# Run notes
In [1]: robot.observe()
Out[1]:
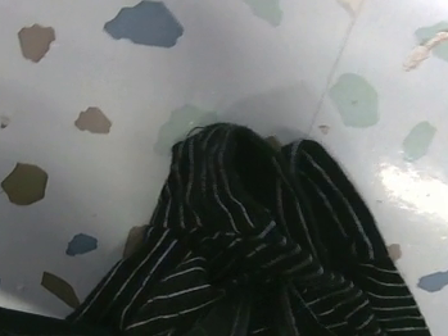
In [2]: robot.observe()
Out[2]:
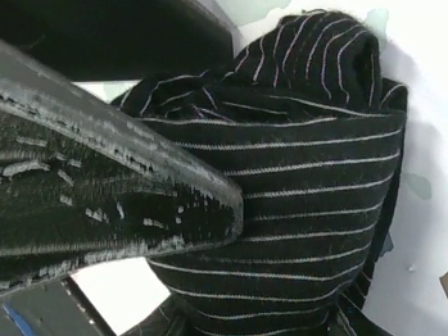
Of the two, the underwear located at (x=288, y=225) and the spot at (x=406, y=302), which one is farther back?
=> the spot at (x=406, y=302)
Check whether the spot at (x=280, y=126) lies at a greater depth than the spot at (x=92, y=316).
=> nope
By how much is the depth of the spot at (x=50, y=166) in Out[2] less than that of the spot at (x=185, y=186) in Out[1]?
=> 6 cm
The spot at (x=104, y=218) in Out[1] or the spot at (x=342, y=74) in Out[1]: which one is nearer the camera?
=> the spot at (x=342, y=74) in Out[1]
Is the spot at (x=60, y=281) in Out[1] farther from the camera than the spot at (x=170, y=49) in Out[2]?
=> yep
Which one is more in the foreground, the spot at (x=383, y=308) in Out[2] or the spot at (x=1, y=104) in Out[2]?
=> the spot at (x=1, y=104) in Out[2]
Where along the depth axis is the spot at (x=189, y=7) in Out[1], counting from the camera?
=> about 13 cm
